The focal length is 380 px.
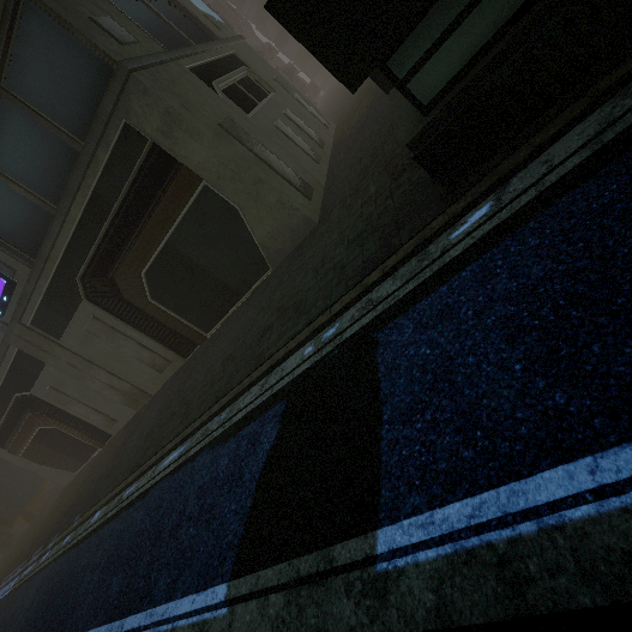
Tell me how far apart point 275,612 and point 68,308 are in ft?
46.0

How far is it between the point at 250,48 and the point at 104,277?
523 inches

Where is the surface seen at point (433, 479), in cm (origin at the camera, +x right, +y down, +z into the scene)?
(95, 132, 330)

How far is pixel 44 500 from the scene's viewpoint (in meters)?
27.6

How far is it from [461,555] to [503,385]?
1290mm

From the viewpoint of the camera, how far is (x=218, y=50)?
1430 cm

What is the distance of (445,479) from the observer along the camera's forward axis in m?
3.22

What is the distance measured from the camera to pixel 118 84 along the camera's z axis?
29.0 feet

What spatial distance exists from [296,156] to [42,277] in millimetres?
10042

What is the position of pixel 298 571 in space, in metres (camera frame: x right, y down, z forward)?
(-0.19, 2.49, 3.93)

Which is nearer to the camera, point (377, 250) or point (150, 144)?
point (377, 250)

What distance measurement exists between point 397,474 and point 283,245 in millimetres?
8831

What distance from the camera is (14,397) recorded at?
18.1m

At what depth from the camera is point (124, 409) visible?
58.3 feet

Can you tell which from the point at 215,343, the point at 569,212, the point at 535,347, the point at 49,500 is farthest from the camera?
the point at 49,500

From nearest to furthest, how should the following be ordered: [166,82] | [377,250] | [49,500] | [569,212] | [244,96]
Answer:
[569,212] < [377,250] < [166,82] < [244,96] < [49,500]

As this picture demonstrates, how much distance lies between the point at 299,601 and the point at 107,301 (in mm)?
12852

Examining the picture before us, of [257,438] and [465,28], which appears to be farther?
[257,438]

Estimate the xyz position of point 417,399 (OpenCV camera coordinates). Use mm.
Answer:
(1002, 820, 3944)

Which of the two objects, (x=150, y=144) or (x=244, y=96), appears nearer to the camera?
(x=150, y=144)

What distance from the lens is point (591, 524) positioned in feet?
7.65

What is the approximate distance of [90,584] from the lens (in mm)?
8839

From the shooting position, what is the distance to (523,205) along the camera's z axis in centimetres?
433
